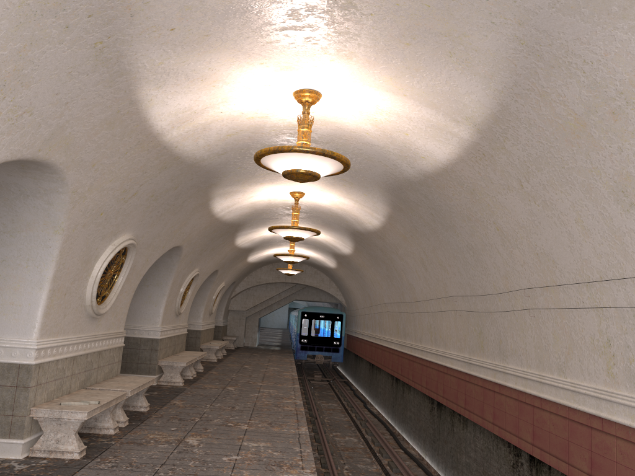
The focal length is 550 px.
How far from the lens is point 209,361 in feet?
58.2

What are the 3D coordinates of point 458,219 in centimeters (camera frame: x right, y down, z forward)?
(187, -25, 728)

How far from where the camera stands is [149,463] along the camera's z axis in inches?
233

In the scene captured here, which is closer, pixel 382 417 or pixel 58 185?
pixel 58 185

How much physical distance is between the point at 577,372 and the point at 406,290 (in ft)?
22.6

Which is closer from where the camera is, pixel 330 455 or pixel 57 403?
pixel 57 403

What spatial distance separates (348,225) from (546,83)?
855cm

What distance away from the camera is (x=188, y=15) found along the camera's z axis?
4.06 metres

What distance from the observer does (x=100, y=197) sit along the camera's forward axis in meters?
6.11

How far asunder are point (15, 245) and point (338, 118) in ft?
12.5

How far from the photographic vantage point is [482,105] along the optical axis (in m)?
4.78

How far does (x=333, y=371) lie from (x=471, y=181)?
22.7m

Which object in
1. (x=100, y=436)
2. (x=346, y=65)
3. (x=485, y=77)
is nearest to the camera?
(x=485, y=77)

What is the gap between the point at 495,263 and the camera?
22.8 feet

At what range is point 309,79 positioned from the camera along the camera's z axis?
5454 millimetres

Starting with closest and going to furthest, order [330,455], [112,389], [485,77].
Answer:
[485,77] < [112,389] < [330,455]

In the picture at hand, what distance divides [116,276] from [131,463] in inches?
119

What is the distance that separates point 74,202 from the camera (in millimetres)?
5658

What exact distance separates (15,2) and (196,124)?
9.86 ft

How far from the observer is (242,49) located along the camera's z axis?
4.75 m

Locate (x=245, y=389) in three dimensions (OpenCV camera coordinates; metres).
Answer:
(-1.56, 3.31, 11.99)

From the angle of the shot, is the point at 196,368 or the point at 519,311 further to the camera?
the point at 196,368

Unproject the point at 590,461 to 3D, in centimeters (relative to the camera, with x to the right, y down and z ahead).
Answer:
(254, 208, 510)
